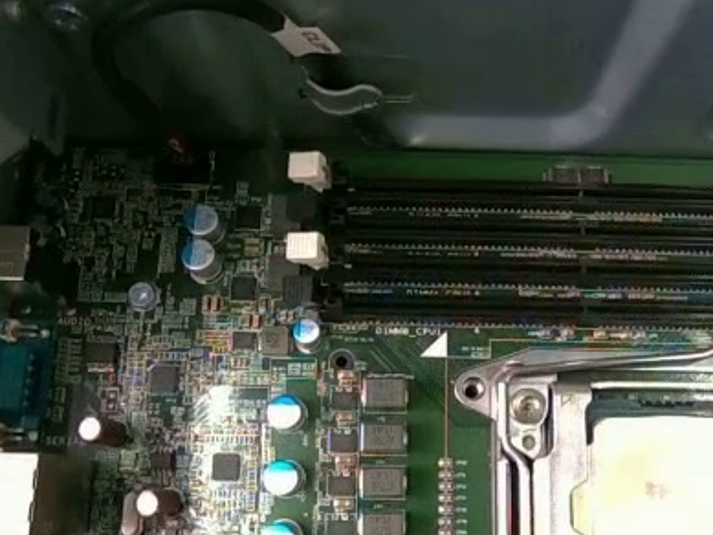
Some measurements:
Comparing how far pixel (13, 222) and pixel (21, 490) are from the camera, the farther is pixel (13, 222).
The z-distance from the camera to pixel (186, 101) is 7.0 inches.
Pixel (70, 312) lies at roughly 7.3 inches from the camera.
The depth of pixel (510, 215) is 7.3 inches.
A string stretched from pixel (110, 299) to pixel (186, 101) would measure 2.0 inches.
The camera is separated from pixel (497, 334) by 7.0 inches.
Measured from the camera, pixel (110, 299) is 7.3 inches away.
